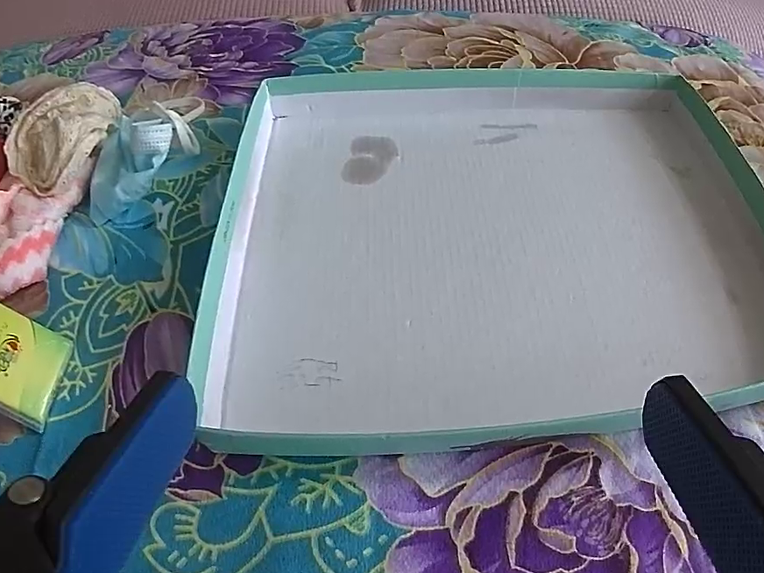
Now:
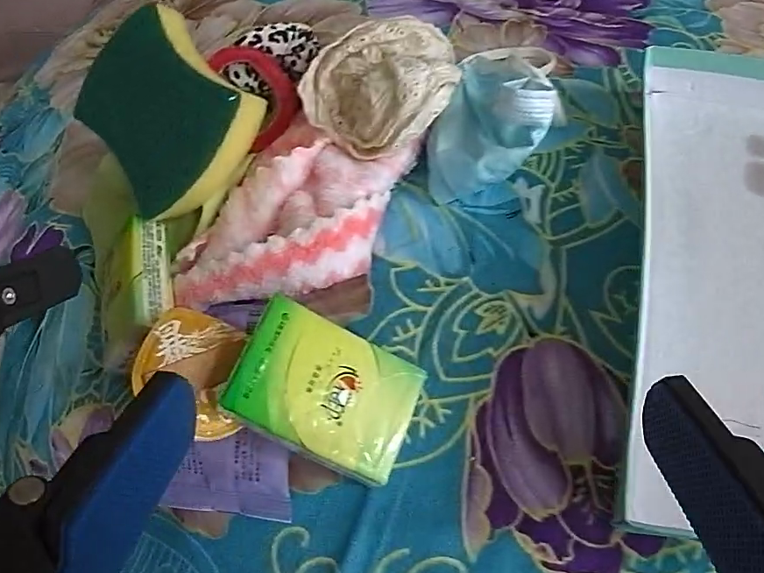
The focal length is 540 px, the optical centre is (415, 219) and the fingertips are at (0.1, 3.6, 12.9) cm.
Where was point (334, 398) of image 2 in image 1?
[2, 357]
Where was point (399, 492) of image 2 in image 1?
[60, 437]
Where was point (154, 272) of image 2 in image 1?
out of view
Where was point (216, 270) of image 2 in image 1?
out of view
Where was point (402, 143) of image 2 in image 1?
[67, 180]
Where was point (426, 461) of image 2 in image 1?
[79, 412]
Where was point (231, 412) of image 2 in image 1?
out of view
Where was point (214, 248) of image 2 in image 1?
out of view
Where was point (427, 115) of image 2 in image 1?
[79, 155]
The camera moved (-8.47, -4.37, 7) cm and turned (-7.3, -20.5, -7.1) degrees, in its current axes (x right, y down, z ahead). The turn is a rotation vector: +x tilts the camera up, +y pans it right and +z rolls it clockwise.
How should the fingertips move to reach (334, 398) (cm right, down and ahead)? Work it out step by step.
In image 1: (2, 357)
Lens distortion: too large to triangulate
Estimated depth ≈ 17.0 cm
Right of the camera ≈ -2.7 cm
Down from the camera ≈ 5.9 cm
Offset = (right, down, depth) − fingertips = (-2.7, 5.9, 17.0) − (0.1, 3.6, 12.9) = (-2.8, 2.3, 4.1) cm
If I closed now, would that point be between the fingertips? no
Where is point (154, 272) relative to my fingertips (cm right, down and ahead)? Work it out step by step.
In image 1: out of view, so can't triangulate
Estimated depth ≈ 21.8 cm
Right of the camera ≈ -11.5 cm
Down from the camera ≈ 2.4 cm
Offset = (right, down, depth) − fingertips = (-11.5, 2.4, 21.8) − (0.1, 3.6, 12.9) = (-11.6, -1.2, 8.9) cm
If I closed now, would that point be between the fingertips? no
